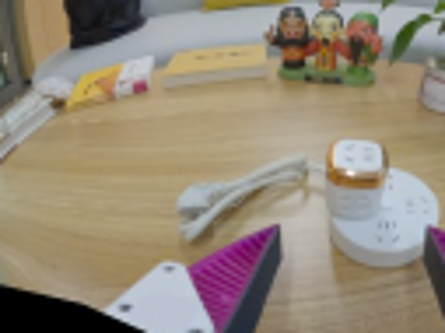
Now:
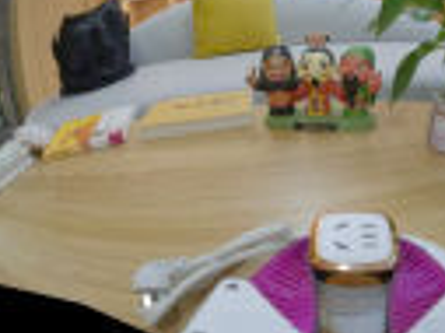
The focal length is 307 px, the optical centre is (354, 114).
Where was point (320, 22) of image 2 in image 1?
out of view
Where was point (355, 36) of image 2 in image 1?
[362, 1]
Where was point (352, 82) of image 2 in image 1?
[357, 43]
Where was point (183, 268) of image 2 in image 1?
[221, 189]
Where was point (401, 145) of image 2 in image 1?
[395, 100]
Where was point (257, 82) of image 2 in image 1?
[274, 38]
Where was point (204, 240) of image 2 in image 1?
[232, 170]
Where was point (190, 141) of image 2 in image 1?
[211, 89]
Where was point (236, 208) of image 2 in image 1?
[257, 145]
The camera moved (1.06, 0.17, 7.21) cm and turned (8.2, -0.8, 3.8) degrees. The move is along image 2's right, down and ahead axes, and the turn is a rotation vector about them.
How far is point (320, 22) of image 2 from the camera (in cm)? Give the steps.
Same point in image 1: out of view, so can't triangulate
Depth by eye ≈ 136.5 cm
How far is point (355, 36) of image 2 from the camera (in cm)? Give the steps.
Same point in image 1: (362, 1)
Lens distortion: too large to triangulate
Depth by eye ≈ 140.2 cm
